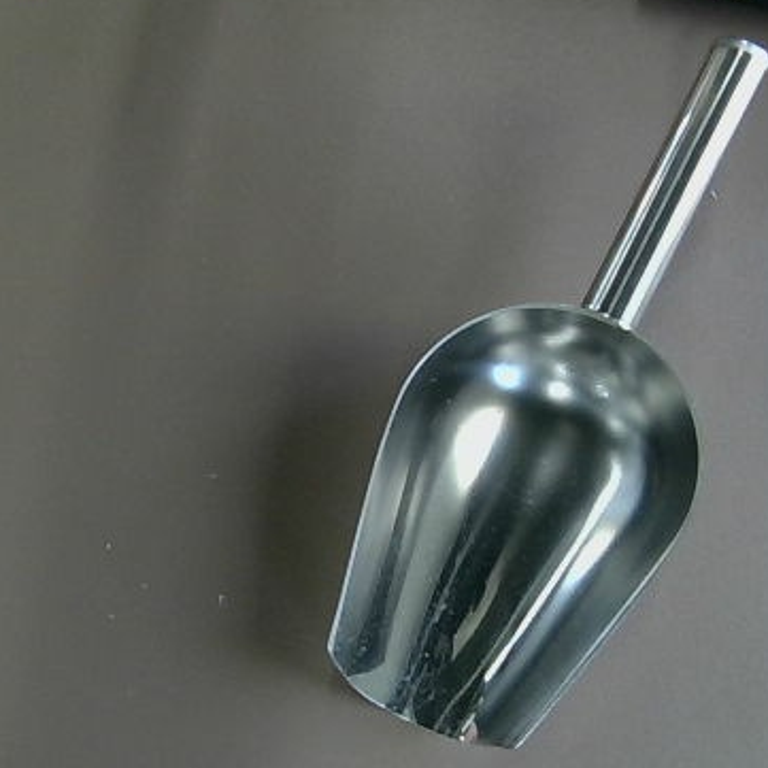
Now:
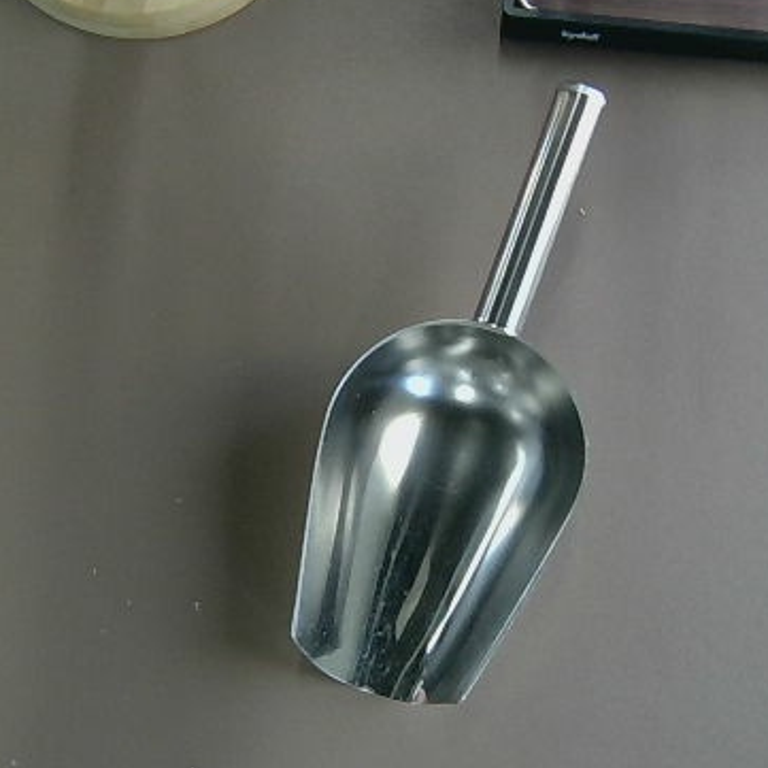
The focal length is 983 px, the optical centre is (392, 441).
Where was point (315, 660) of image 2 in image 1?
[351, 678]
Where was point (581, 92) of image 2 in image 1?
[744, 50]
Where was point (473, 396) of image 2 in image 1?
[567, 395]
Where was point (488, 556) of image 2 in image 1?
[566, 582]
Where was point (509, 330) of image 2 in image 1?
[624, 323]
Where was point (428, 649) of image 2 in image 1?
[485, 680]
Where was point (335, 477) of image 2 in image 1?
[397, 471]
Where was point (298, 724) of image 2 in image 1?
[323, 747]
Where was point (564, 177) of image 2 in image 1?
[712, 148]
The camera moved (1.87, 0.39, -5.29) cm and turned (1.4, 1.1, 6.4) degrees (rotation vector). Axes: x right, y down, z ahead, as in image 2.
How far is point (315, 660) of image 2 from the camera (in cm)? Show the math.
Match in image 1: (351, 678)
Lens distortion: small
Corrected for the turn = (351, 678) rotated by (-1.4, -1.1, -6.4) degrees = (360, 708)
Parallax in y = 708 − 660 = 48 px
Pixels from centre = 708 − 441 = 267 px
Depth = (focal length × move down − pixels from centre × move ahead) / parallax = (983 × 0.39 − 267 × (-5.29)) / 48 = (383.37 − (-1412.43)) / 48 = 1795.8 / 48 = 37.4 cm
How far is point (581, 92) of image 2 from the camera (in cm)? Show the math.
Match in image 1: (744, 50)
Lens distortion: small
Corrected for the turn = (744, 50) rotated by (-1.4, -1.1, -6.4) degrees = (676, 45)
Parallax in x = 676 − 581 = 95 px
Pixels from centre = 676 − 392 = 284 px
Depth = (focal length × move right − pixels from centre × move ahead) / parallax = (983 × 1.87 − 284 × (-5.29)) / 95 = (1838.21 − (-1502.36)) / 95 = 3340.57 / 95 = 35.2 cm
